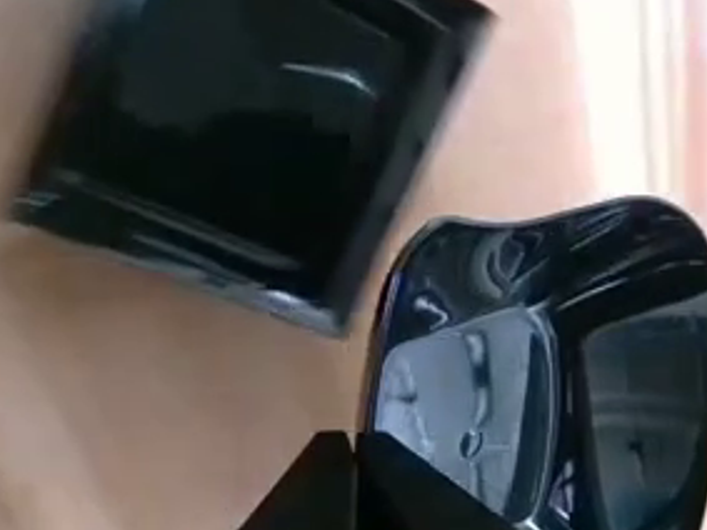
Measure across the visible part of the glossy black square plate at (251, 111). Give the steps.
Actual size ≈ 6.2 cm
Edges: (93, 25), (415, 170)
Apparent size = √((415 - 93)² + (170 - 25)²) = 353 px
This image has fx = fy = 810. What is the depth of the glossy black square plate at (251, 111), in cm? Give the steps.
Depth = focal length × actual size / apparent size = 810 × 6.2 / 353 = 14.2 cm
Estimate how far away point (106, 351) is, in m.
0.15
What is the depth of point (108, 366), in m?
0.15
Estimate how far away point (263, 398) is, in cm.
16.7
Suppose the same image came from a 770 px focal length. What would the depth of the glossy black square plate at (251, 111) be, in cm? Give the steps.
Depth = focal length × actual size / apparent size = 770 × 6.2 / 353 = 13.5 cm
